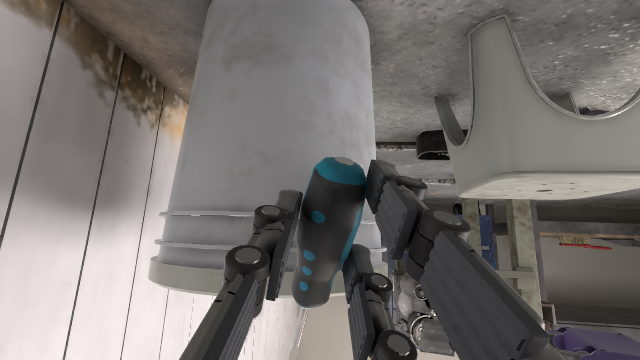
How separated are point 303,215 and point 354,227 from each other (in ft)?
0.090

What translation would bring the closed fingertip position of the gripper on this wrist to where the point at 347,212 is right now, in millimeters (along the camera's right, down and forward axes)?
(9, -10, -8)

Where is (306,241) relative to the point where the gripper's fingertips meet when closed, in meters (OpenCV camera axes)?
(-0.011, 0.006, 0.000)

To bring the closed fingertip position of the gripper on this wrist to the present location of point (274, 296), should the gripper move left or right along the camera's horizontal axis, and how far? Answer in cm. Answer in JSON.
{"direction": "left", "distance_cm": 2.1}

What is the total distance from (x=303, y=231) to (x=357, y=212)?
0.100 ft

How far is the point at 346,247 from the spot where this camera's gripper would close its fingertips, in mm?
14

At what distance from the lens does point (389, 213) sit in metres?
0.106

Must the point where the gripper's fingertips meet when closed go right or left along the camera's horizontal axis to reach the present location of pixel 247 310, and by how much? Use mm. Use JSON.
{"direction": "left", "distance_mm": 25}

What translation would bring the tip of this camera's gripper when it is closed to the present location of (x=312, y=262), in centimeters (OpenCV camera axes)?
(-0.8, 1.8, 0.3)

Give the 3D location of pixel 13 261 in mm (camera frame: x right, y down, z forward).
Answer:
(-362, 96, 327)

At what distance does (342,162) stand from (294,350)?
14.4cm

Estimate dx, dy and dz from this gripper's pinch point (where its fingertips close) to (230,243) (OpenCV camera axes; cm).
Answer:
(-8.5, 3.1, 10.5)

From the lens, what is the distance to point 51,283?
14.57 inches

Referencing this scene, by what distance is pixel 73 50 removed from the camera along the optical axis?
394 mm

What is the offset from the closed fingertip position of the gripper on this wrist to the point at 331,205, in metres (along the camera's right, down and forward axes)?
(0.001, -0.014, -0.011)

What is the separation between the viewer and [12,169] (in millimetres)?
325

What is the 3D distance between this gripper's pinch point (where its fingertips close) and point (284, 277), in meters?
0.114

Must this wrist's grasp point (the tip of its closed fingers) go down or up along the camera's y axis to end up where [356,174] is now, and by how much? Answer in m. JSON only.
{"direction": "up", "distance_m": 0.029}

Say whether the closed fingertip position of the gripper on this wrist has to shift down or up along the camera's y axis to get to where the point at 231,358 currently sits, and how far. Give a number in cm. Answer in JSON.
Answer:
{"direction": "down", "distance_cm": 1.9}

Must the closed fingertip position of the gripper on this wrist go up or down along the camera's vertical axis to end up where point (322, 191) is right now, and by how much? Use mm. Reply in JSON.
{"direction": "up", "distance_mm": 20}
